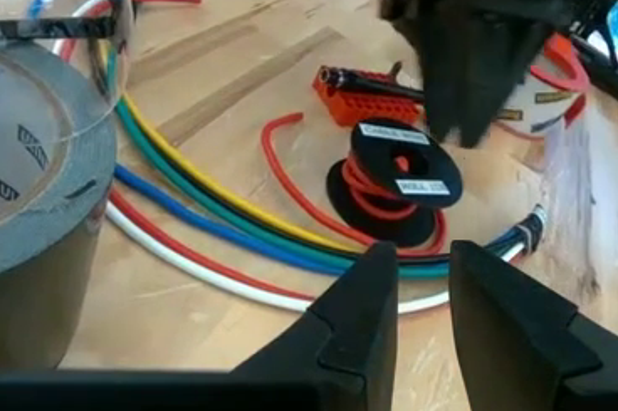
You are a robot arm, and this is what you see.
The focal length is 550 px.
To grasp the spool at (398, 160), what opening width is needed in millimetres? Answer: 52
